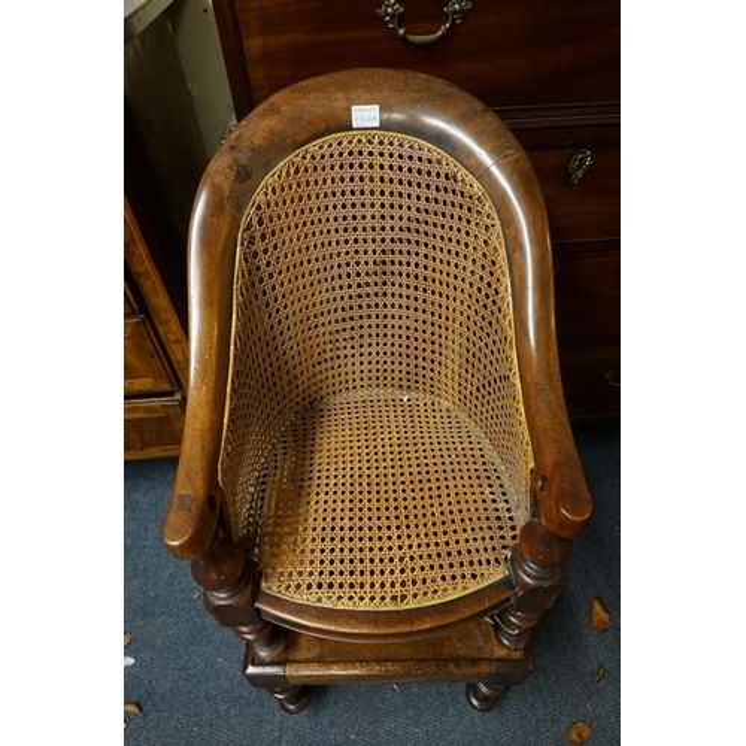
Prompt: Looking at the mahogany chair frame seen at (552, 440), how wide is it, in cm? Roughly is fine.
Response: 37 cm

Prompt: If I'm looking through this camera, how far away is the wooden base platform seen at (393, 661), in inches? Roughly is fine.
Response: 32 in

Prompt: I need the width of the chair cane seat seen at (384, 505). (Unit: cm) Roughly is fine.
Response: 27 cm

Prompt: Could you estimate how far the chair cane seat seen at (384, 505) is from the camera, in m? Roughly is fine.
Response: 0.77 m

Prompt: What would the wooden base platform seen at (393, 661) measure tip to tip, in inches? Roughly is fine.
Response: 13 in

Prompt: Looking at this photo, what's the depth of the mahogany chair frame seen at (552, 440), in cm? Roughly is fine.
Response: 66 cm

